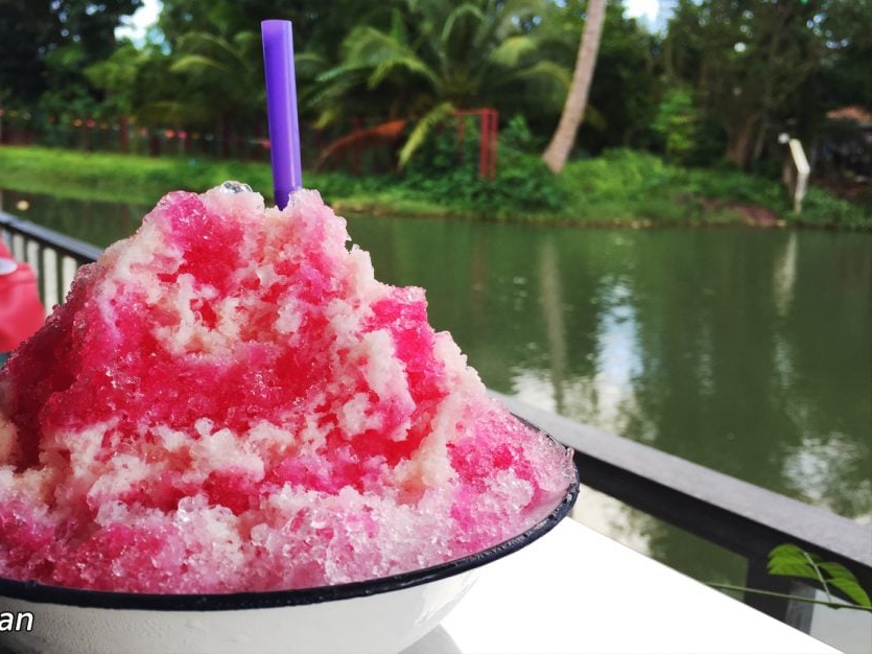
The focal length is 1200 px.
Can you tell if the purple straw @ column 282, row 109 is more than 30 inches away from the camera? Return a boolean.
False
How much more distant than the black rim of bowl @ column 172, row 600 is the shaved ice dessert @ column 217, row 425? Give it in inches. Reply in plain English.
Behind the black rim of bowl @ column 172, row 600, at a greater camera distance, sits the shaved ice dessert @ column 217, row 425, by 1.8 inches.
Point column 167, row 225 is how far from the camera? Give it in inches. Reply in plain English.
The z-distance from the camera to point column 167, row 225 is 13.6 inches.
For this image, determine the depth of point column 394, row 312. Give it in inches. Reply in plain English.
By my estimate, point column 394, row 312 is 13.4 inches from the camera.
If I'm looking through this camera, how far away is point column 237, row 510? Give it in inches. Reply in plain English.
In camera coordinates, point column 237, row 510 has a depth of 12.0 inches.
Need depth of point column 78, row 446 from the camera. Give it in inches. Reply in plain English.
Point column 78, row 446 sits 12.1 inches from the camera.
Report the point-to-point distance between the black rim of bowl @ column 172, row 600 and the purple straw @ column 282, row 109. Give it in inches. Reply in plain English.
From the black rim of bowl @ column 172, row 600 to the purple straw @ column 282, row 109 it is 6.8 inches.
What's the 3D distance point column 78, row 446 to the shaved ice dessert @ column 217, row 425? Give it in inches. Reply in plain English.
The direct distance between point column 78, row 446 and the shaved ice dessert @ column 217, row 425 works out to 1.4 inches.
